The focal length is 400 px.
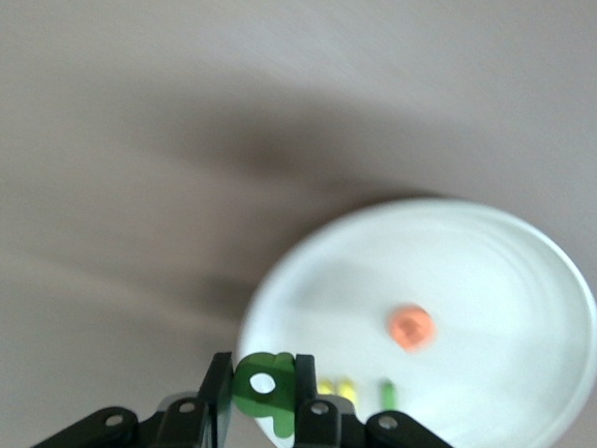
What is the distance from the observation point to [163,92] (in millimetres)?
206

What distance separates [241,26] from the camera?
196 millimetres

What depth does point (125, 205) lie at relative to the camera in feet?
0.738

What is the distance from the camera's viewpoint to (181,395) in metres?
0.123

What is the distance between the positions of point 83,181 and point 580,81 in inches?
10.45

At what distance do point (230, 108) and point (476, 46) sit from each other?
4.93 inches

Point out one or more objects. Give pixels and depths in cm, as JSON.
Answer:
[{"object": "beige plate", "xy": [497, 324], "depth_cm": 24.1}]

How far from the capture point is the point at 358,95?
0.671 ft

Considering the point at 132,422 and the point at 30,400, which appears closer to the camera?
the point at 132,422

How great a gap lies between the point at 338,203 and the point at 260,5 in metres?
0.106

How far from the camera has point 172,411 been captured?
0.375ft

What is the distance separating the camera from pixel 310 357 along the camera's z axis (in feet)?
0.501

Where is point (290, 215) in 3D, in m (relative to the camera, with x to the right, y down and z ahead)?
(-0.005, -0.005, 0.225)

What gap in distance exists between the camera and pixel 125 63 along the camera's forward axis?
0.662 feet

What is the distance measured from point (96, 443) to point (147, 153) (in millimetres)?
153

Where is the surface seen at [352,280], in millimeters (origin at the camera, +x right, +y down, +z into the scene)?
(31, 33, 232)

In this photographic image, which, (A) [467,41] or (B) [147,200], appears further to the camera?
(B) [147,200]

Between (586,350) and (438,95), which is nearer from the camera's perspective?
(438,95)
